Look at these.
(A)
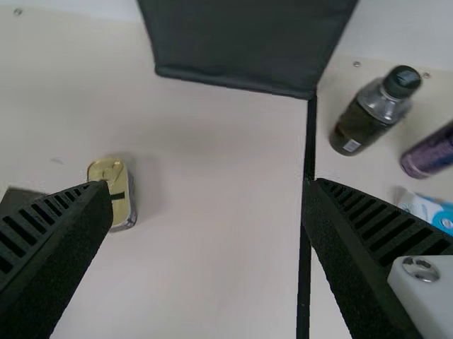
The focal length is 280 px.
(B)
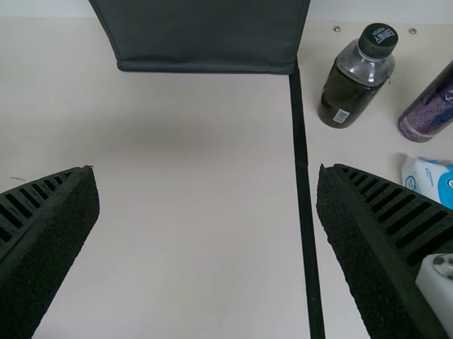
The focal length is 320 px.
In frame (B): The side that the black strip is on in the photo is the right.
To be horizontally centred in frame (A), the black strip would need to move left.
